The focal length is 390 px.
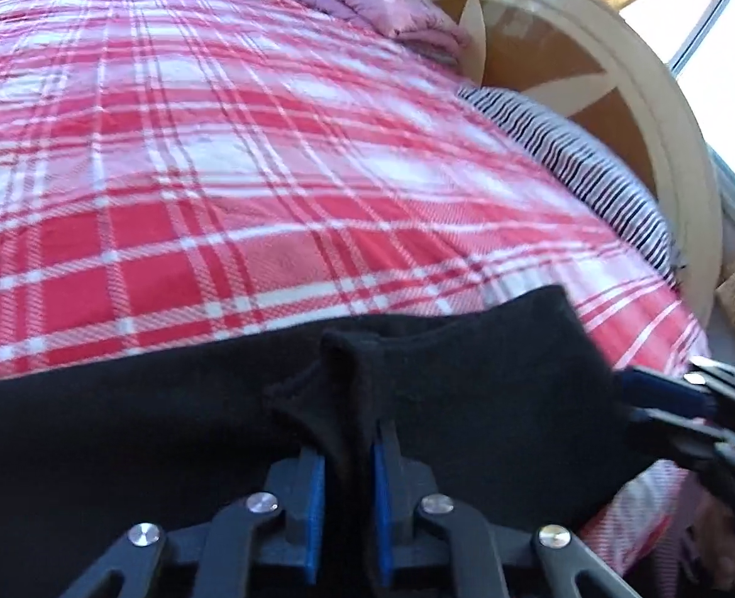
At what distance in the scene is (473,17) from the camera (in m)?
1.039

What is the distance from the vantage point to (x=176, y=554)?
5.9 cm

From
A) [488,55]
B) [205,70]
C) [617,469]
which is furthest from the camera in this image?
[488,55]

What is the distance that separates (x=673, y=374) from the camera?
0.902 ft

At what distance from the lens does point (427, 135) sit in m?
0.449

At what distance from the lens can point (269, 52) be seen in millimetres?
429

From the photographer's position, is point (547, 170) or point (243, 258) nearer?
point (243, 258)

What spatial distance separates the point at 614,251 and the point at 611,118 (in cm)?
65.3

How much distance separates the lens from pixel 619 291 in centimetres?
34.4

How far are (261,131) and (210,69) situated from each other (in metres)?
0.139

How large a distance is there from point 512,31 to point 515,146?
66.5cm

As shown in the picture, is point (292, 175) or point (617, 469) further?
point (292, 175)

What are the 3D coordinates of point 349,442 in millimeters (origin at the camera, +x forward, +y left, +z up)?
(113, 5, -44)

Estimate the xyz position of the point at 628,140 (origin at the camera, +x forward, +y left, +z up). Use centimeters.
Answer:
(78.2, -68.7, 43.1)

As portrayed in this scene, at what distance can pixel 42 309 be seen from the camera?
11.2cm

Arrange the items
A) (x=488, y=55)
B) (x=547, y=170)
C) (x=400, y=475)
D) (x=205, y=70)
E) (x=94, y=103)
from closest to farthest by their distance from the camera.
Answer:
(x=400, y=475)
(x=94, y=103)
(x=205, y=70)
(x=547, y=170)
(x=488, y=55)

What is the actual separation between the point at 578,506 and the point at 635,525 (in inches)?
2.85

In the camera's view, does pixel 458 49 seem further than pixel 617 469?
Yes

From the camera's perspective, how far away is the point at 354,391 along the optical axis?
0.421 feet

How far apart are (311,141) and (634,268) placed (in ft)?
1.461

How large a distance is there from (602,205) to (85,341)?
77.7 cm

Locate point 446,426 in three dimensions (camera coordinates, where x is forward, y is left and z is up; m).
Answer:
(0.151, -0.033, -0.052)

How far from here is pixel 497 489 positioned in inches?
5.58
